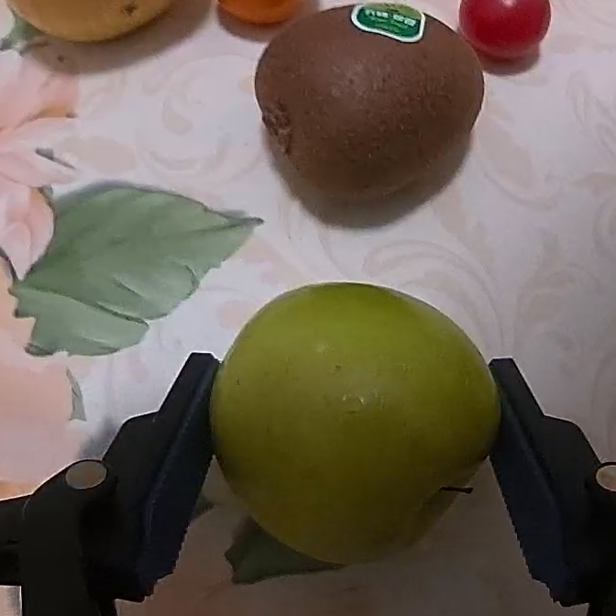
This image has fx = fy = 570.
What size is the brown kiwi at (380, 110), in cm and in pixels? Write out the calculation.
Real size: about 4.7 cm
Opposite edges: (330, 9), (415, 180)
Size in the image = sqrt((415 - 330)^2 + (180 - 9)^2) = 191 px
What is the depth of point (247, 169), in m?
0.157
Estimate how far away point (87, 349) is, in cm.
12.9
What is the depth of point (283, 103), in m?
0.130
